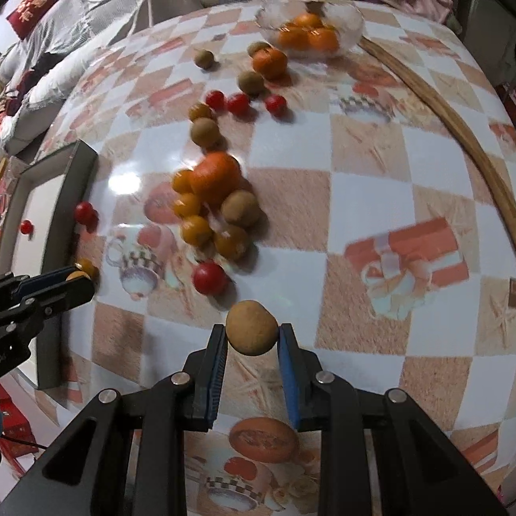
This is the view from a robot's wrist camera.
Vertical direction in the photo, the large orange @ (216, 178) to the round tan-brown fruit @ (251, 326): down.
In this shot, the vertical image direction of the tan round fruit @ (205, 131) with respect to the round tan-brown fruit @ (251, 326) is up.
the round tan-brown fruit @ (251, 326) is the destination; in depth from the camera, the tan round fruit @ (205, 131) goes closer
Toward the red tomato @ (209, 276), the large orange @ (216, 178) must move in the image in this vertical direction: down.
